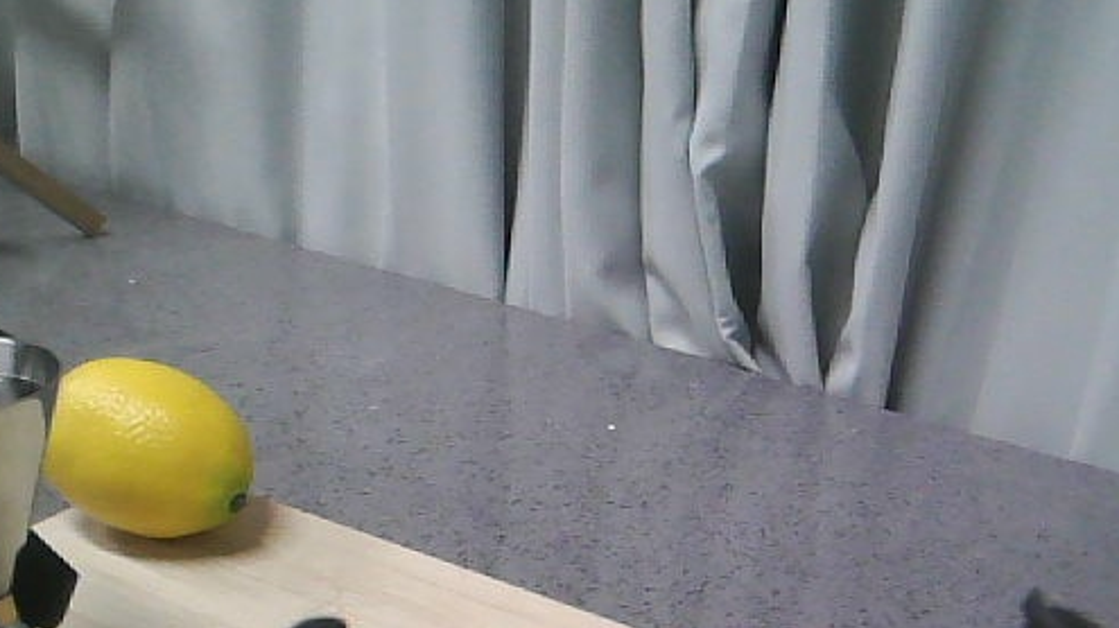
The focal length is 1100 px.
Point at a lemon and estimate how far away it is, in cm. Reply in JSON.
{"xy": [150, 452], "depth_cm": 40.5}
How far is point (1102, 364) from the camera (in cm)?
63.2
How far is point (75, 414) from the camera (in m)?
0.409
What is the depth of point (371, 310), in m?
0.744
